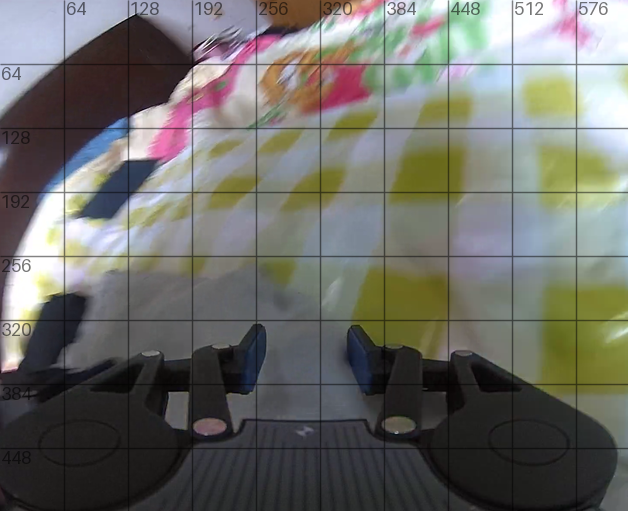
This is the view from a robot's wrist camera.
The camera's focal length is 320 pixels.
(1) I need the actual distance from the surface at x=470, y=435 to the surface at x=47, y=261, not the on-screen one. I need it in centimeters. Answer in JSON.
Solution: {"estimate_cm": 86.5}
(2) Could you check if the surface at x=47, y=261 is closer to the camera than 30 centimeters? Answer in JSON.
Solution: {"estimate": false}
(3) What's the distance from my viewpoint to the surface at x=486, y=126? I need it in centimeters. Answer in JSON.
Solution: {"estimate_cm": 22.6}
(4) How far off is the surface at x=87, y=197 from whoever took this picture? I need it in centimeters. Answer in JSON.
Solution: {"estimate_cm": 69.3}
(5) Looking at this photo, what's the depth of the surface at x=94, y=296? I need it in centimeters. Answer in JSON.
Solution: {"estimate_cm": 37.5}
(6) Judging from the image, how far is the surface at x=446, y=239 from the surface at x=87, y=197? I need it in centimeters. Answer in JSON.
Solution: {"estimate_cm": 86.7}
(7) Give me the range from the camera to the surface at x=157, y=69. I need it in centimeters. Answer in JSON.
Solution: {"estimate_cm": 109.9}
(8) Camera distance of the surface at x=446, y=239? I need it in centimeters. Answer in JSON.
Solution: {"estimate_cm": 18.3}
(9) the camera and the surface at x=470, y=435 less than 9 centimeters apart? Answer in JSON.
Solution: {"estimate": true}
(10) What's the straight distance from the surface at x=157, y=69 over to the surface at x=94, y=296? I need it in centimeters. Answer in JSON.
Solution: {"estimate_cm": 118.9}
